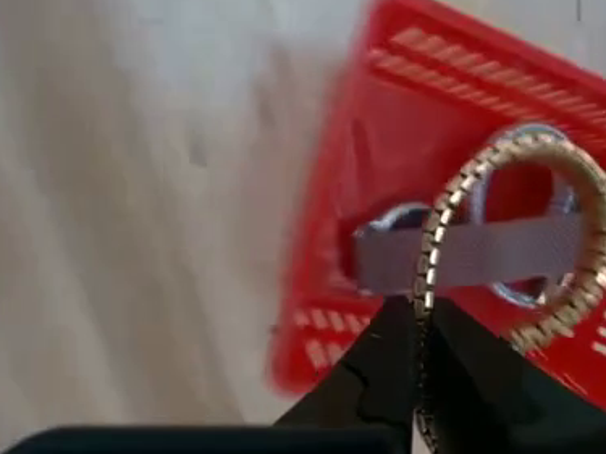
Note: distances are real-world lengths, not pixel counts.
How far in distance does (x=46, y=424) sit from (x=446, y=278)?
146mm

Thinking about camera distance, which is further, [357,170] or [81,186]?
[357,170]

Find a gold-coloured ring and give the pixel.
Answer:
(603, 228)

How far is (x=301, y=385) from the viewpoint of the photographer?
0.155m

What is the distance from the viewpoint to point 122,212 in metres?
0.182

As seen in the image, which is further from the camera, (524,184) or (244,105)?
(524,184)

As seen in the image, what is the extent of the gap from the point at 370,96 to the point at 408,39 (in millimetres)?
38

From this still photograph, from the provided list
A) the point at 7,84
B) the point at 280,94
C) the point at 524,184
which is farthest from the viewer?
the point at 524,184

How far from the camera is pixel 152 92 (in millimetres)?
176

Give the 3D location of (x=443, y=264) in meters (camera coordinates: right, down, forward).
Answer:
(0.050, 0.013, 0.183)

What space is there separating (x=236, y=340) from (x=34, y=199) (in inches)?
3.22

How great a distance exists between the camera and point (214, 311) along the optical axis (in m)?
0.196

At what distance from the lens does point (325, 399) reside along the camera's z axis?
0.213ft

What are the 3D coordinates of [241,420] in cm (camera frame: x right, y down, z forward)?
(-2.3, 7.5, 20.8)

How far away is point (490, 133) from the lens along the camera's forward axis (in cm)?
20.8

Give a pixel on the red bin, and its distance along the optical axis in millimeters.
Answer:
(387, 83), 192 millimeters

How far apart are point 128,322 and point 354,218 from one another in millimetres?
88

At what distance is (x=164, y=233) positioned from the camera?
0.186 m

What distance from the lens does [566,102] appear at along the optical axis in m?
0.173
